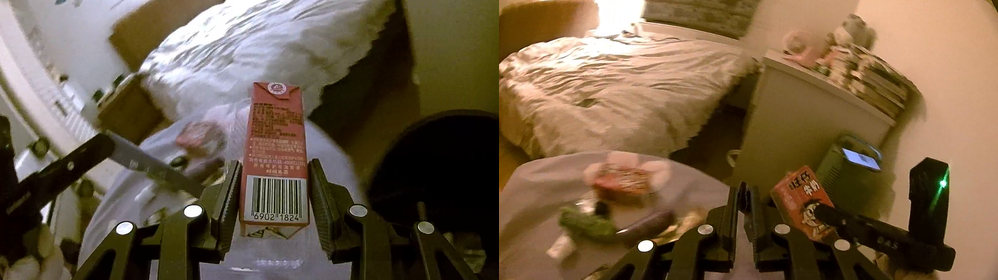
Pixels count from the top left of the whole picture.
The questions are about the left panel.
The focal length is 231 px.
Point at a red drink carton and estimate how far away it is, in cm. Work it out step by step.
Pixel: (275, 140)
Edge pixels: (243, 160), (307, 160)
Apparent size = 307 - 243 = 64 px
True size: about 3.3 cm
Depth = focal length * true size / apparent size = 231 * 3.3 / 64 = 11.9 cm
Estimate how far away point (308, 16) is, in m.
0.809
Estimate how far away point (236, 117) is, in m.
0.385
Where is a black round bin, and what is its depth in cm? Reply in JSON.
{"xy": [456, 182], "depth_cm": 29.5}
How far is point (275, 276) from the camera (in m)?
0.168
